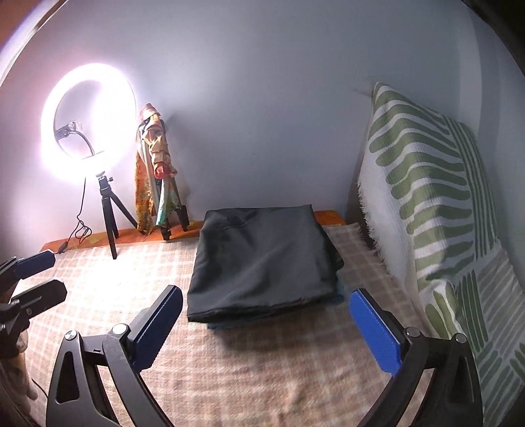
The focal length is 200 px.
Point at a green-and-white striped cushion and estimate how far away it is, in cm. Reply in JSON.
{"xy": [433, 197], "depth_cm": 32.4}
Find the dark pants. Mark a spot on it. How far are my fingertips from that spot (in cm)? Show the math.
Where the fingertips would meet: at (265, 283), depth ≈ 12.9 cm
Dark pants: at (262, 259), depth ≈ 34.1 cm
Ahead = object depth - fingertip depth = 34.1 - 12.9 = 21.2 cm
Right of the fingertips ≈ -0.3 cm
Down from the fingertips ≈ 1.8 cm
Distance = sqrt(ahead^2 + right^2 + down^2) = sqrt(21.2^2 + (-0.3)^2 + 1.8^2) = 21.3 cm
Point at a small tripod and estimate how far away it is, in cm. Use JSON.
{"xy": [105, 186], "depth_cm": 38.9}
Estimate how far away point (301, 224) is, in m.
0.38
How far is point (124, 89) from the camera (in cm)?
28.6
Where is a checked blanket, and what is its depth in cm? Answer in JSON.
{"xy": [262, 368], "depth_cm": 25.1}
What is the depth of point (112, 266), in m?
0.40
